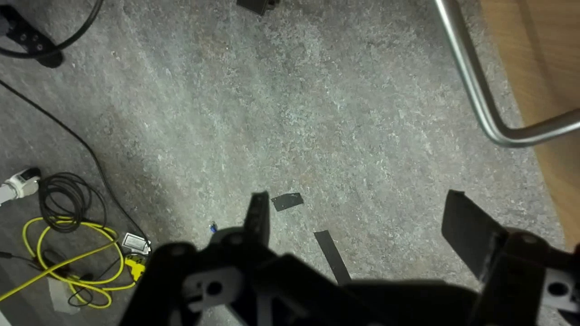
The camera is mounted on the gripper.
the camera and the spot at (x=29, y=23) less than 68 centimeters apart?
no

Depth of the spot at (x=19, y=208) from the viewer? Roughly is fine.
around 1.41 meters

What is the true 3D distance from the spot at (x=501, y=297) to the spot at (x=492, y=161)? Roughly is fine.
around 0.93 meters

